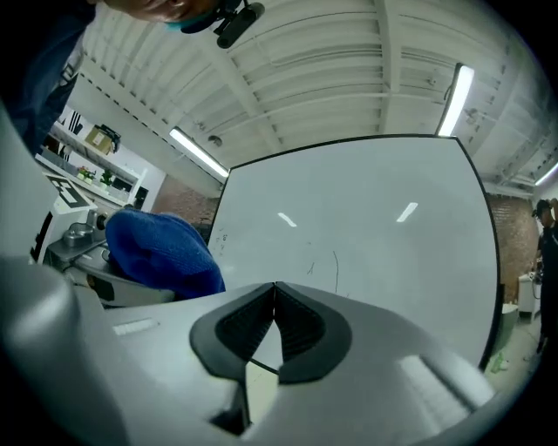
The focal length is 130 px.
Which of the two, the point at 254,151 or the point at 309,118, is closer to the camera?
the point at 309,118

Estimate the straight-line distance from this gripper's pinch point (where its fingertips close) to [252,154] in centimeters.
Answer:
240.9

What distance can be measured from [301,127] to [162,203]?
5.49 meters

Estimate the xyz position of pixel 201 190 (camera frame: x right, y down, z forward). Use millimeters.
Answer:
(-1889, -762, 3109)

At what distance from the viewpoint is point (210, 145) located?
2.06 meters

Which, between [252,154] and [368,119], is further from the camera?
[252,154]

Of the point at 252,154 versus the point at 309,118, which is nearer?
the point at 309,118

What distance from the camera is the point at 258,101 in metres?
1.22

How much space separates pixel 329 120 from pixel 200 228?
9.884ft

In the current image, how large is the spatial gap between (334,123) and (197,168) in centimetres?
294.0

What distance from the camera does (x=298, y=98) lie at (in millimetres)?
1127

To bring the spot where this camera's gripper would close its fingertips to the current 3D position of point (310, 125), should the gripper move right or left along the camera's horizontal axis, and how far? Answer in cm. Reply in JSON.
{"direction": "right", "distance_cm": 43.7}

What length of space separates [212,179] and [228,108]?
2072mm

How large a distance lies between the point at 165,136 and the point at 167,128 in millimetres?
273

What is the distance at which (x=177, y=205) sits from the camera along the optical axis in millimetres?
3808

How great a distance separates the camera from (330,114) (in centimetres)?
122.5

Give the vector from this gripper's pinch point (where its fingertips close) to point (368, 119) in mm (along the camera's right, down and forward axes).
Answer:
(1067, -1207, 1024)

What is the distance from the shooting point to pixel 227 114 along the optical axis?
4.902 feet

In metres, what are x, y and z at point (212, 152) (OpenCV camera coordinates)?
(-1.199, -1.288, 2.219)

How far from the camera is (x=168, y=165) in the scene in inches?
89.22

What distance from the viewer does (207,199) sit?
3.41 m

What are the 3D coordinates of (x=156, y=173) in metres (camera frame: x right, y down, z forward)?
(-4.808, -1.871, 4.144)

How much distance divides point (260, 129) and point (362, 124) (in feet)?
4.18

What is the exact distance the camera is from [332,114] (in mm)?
1217
